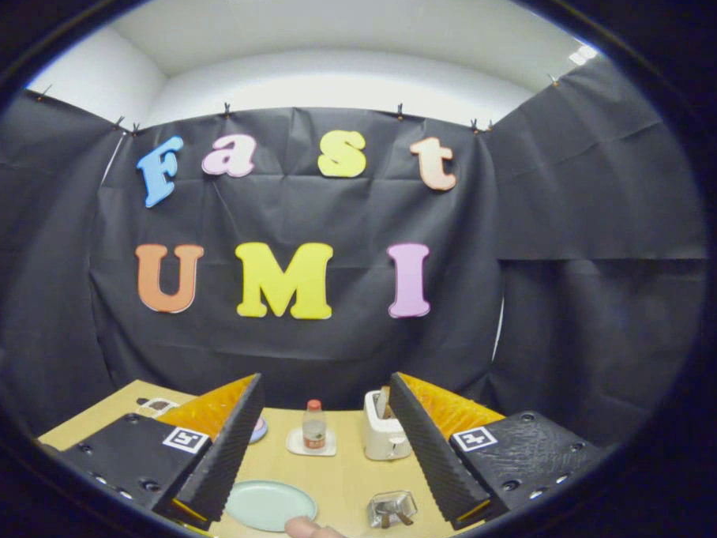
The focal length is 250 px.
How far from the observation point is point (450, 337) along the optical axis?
3.050ft

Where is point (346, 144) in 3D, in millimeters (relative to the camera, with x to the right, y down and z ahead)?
(-36, -580, 924)

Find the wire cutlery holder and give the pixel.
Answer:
(392, 509)

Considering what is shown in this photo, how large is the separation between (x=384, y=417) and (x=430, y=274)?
59.6 centimetres

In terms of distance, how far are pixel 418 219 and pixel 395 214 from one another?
9.8 cm

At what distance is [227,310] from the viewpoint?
82.8 centimetres

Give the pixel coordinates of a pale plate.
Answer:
(269, 505)

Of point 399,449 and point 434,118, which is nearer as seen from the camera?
point 399,449

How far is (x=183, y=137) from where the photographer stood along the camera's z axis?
0.815 metres

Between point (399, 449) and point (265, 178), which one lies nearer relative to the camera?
point (399, 449)

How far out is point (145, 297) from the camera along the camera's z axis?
0.754 m

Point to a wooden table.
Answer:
(339, 472)

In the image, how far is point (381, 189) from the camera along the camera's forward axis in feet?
3.064

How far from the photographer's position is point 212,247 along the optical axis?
829mm

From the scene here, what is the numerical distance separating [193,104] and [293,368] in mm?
1560

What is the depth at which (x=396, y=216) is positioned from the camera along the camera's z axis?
36.78 inches

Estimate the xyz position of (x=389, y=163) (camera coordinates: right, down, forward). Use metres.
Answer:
(0.137, -0.489, 0.946)

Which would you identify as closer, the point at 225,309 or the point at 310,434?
the point at 310,434

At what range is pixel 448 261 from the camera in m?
0.942

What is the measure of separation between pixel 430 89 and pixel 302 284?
134.6cm
